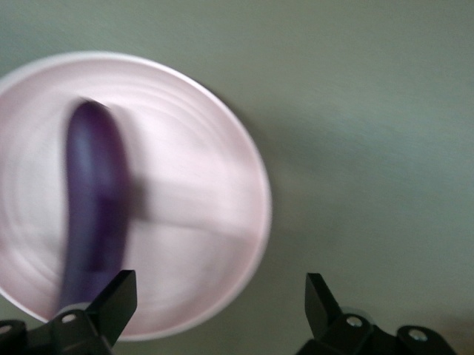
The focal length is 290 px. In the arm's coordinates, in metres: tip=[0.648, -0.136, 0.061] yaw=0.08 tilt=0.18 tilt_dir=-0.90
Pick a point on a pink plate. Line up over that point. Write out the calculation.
Pink plate: pixel (193, 245)
Going straight down, the gripper lands at: (218, 248)
Offset right in the image ≈ -0.018 m
Offset up in the image ≈ 0.001 m
Image right, in the arm's axes = (cos(yaw), sin(yaw)) = (cos(0.08), sin(0.08)) = (0.997, 0.080)
Image up, in the arm's axes = (-sin(yaw), cos(yaw)) = (-0.080, 0.997)
Move = offset right × image right + offset up × image up = -0.018 × (0.997, 0.080) + 0.001 × (-0.080, 0.997) = (-0.018, 0.000) m
Goal = tip + move = (0.648, -0.136) + (-0.018, 0.000) = (0.630, -0.136) m
Distance to move = √((-0.018)² + 0.000²) = 0.018 m
Lined up already (within 0.02 m)? 0.018 < 0.02, so yes
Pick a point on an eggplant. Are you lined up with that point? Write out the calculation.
Eggplant: pixel (92, 203)
Going straight down, the gripper lands at: (218, 248)
Offset right in the image ≈ -0.069 m
Offset up in the image ≈ 0.050 m
Image right, in the arm's axes = (cos(yaw), sin(yaw)) = (cos(0.08), sin(0.08)) = (0.997, 0.080)
Image up, in the arm's axes = (-sin(yaw), cos(yaw)) = (-0.080, 0.997)
Move = offset right × image right + offset up × image up = -0.069 × (0.997, 0.080) + 0.050 × (-0.080, 0.997) = (-0.073, 0.044) m
Goal = tip + move = (0.648, -0.136) + (-0.073, 0.044) = (0.575, -0.092) m
Distance to move = √((-0.073)² + 0.044²) = 0.085 m
Lined up (within 0.02 m)? 0.085 ≥ 0.02, so no
